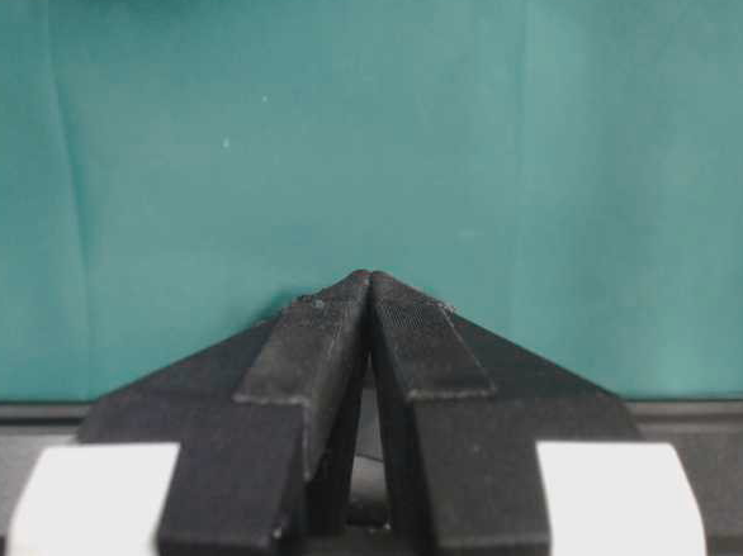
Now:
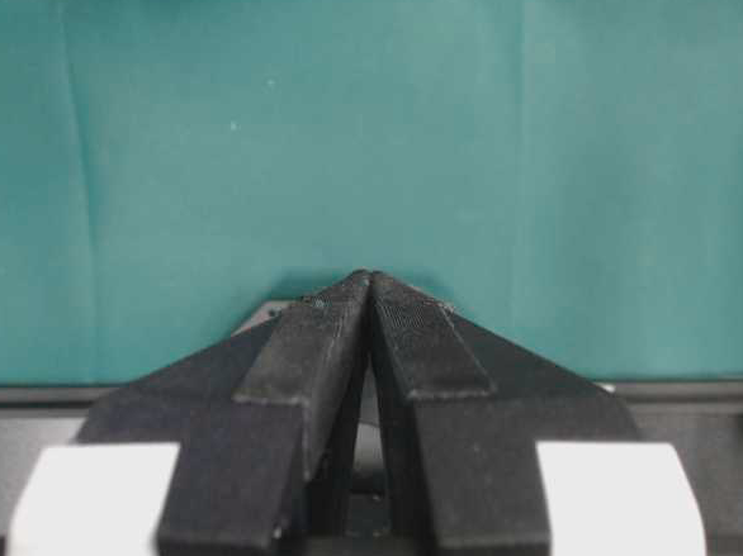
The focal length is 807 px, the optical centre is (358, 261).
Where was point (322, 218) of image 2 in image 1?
[318, 233]
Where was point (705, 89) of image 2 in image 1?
[716, 101]
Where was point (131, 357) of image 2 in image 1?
[125, 373]
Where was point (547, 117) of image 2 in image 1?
[550, 130]
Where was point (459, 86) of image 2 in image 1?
[459, 99]
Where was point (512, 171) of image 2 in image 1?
[514, 186]
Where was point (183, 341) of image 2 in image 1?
[177, 357]
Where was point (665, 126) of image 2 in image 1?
[673, 139]
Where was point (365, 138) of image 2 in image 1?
[362, 152]
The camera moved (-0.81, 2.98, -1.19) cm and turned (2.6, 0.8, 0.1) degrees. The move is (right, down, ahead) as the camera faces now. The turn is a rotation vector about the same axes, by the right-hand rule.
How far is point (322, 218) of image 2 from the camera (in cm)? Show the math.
In image 1: (318, 233)
Lens distortion: small
Without the rotation = (318, 233) rotated by (-2.6, -0.8, -0.1) degrees = (307, 270)
Parallax in y = 270 - 218 = 52 px
Pixels from centre = 270 - 261 = 9 px
Depth = (focal length * move down - pixels from centre * move ahead) / parallax = (807 * 2.98 - 9 * (-1.19)) / 52 = (2404.86 - (-10.71)) / 52 = 2415.57 / 52 = 46.5 cm
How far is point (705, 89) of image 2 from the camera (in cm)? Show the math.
In image 1: (716, 101)
Lens distortion: small
Without the rotation = (716, 101) rotated by (-2.6, -0.8, -0.1) degrees = (700, 139)
Parallax in y = 139 - 89 = 50 px
Pixels from centre = 139 - 261 = -122 px
Depth = (focal length * move down - pixels from centre * move ahead) / parallax = (807 * 2.98 - (-122) * (-1.19)) / 50 = (2404.86 - 145.18) / 50 = 2259.68 / 50 = 45.2 cm
